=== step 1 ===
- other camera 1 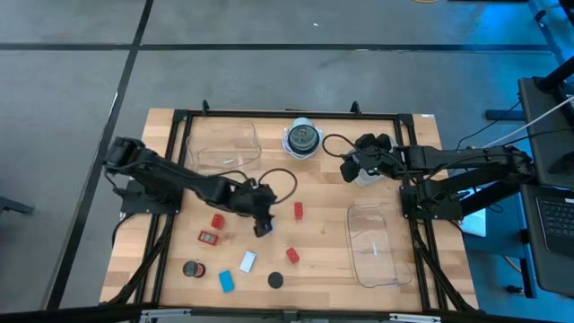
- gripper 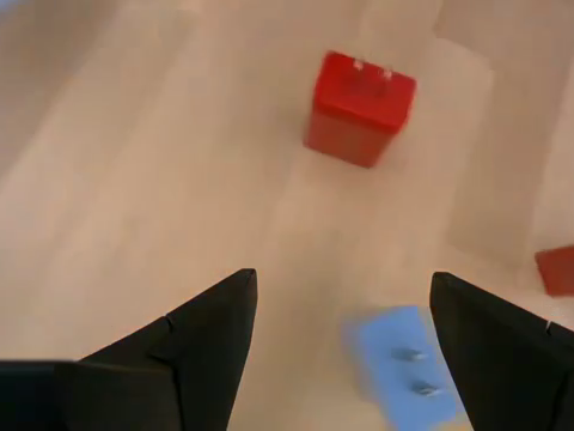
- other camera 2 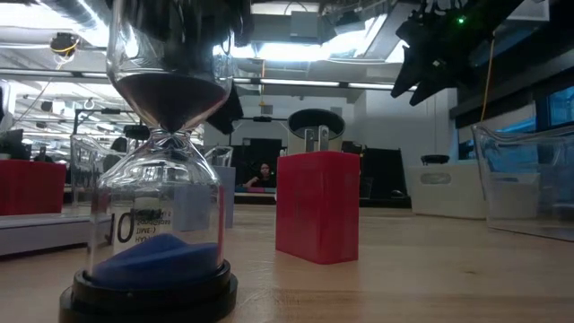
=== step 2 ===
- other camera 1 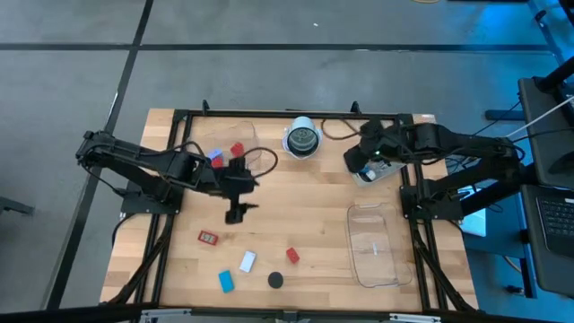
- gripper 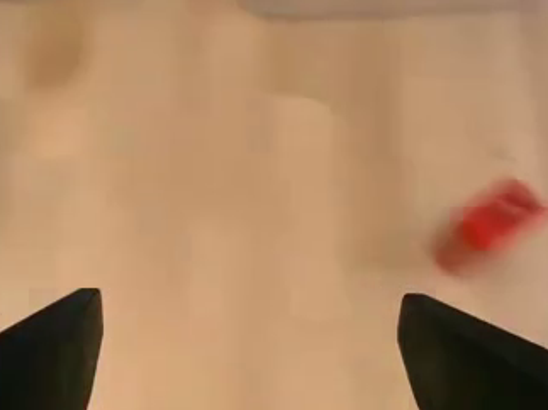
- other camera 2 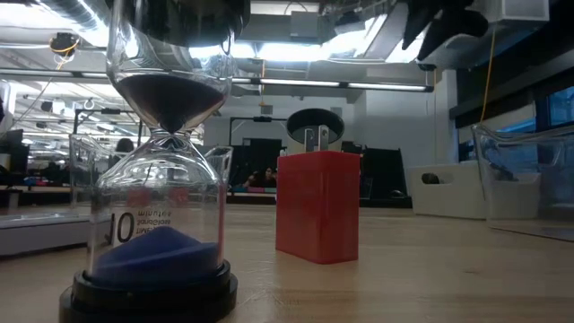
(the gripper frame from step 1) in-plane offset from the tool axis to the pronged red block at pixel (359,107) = 1.4 centimetres right, then 4.3 centimetres up
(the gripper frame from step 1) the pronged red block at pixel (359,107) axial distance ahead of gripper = 8.6 centimetres
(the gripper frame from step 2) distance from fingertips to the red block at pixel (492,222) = 24.4 centimetres
